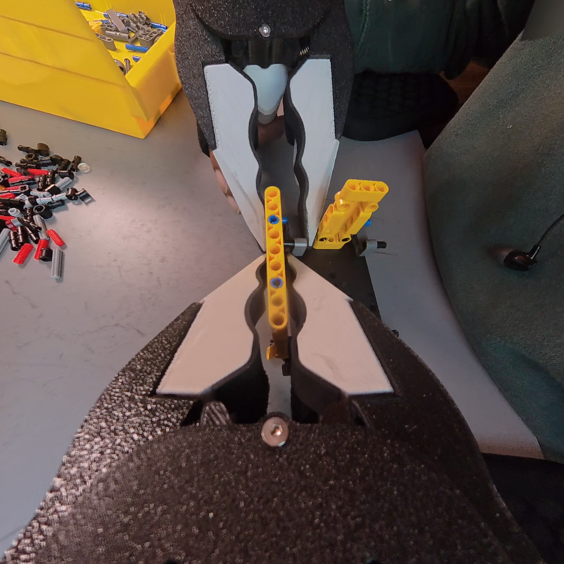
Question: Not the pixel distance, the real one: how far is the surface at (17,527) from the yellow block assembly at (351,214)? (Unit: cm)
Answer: Somewhere around 24.0 cm.

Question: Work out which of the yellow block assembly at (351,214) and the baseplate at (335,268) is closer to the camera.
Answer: The nearer one is the yellow block assembly.

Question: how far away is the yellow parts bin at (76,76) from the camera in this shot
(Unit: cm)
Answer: Approximately 18.1 cm.

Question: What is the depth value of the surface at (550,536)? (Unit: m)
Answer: About 0.122 m from the camera.

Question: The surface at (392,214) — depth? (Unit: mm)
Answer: Its depth is about 222 mm.

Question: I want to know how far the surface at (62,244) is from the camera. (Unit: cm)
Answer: Roughly 18.0 cm.

